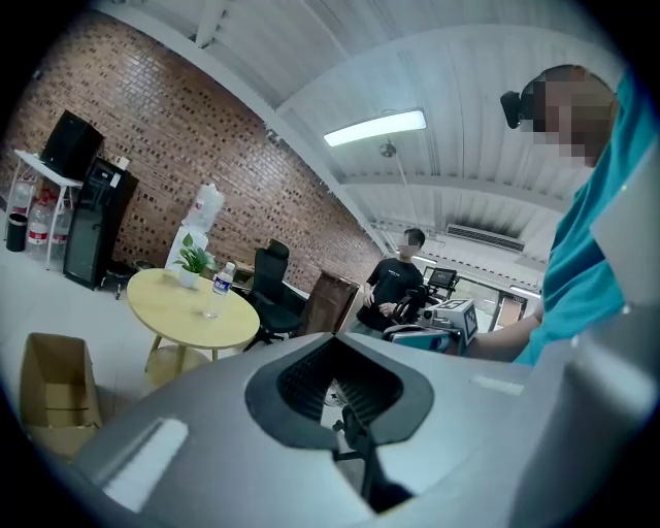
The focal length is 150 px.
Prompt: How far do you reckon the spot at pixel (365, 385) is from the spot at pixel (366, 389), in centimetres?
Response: 0.2 cm

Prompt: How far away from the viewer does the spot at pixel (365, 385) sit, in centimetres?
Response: 6.8 cm

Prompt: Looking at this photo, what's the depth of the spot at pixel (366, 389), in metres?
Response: 0.066 m

